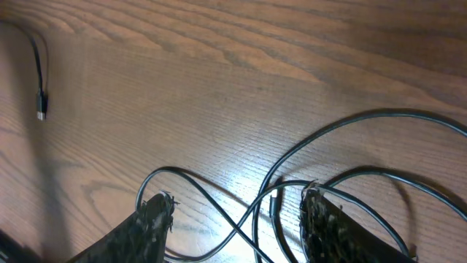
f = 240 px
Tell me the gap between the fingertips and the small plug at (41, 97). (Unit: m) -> That's about 0.406 metres.
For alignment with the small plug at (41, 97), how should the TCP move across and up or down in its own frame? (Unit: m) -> Shift 0.295 metres to the left and 0.033 metres down.
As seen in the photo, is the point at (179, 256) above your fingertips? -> No.
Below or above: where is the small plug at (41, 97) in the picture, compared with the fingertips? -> The small plug at (41, 97) appears above the fingertips in the picture.
